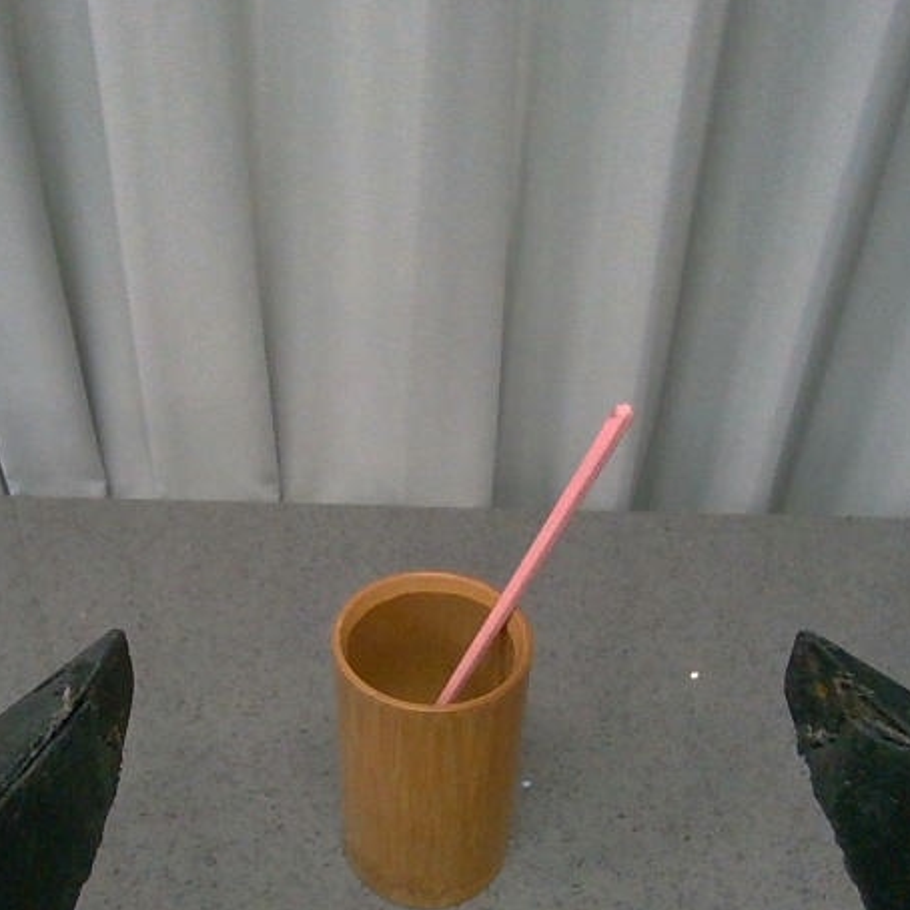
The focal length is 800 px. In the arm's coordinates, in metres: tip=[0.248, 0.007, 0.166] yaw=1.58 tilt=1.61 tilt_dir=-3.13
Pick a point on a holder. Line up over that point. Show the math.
Holder: at (431, 752)
Where the gripper would land: below the picture
Error right in the picture: about 0.006 m
Error up in the picture: about 0.138 m
Picture right, in the arm's axes = (cos(yaw), sin(yaw)) = (cos(1.58), sin(1.58)) = (-0.009, 1.000)
Picture up, in the arm's axes = (-sin(yaw), cos(yaw)) = (-1.000, -0.009)
Move = error right * picture right + error up * picture up = 0.006 * (-0.009, 1.000) + 0.138 * (-1.000, -0.009) = (-0.138, 0.005) m
Goal = tip + move = (0.248, 0.007) + (-0.138, 0.005) = (0.110, 0.012) m
Length of the move = sqrt((-0.138)^2 + 0.005^2) = 0.138 m
Already lined up (within 0.02 m)? 0.138 >= 0.02, so no
